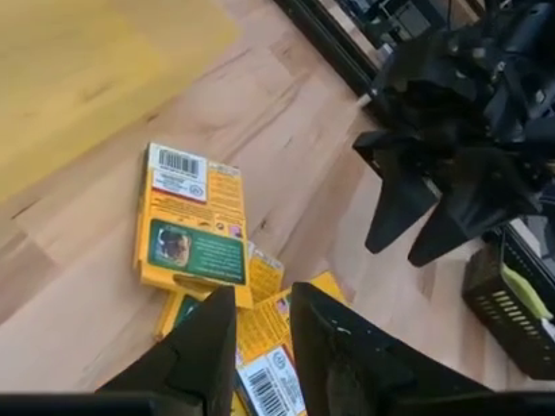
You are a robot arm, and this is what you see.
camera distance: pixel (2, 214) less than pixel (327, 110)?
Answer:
yes
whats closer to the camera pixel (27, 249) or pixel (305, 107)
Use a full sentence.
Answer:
Of pixel (27, 249) and pixel (305, 107), the lower depth value goes to pixel (27, 249).
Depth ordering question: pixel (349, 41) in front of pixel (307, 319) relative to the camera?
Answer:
no
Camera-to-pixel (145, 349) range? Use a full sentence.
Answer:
From where the picture was taken, pixel (145, 349) is about 0.232 metres away.
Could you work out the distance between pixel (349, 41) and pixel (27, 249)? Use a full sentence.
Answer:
The straight-line distance between pixel (349, 41) and pixel (27, 249) is 0.536 metres.
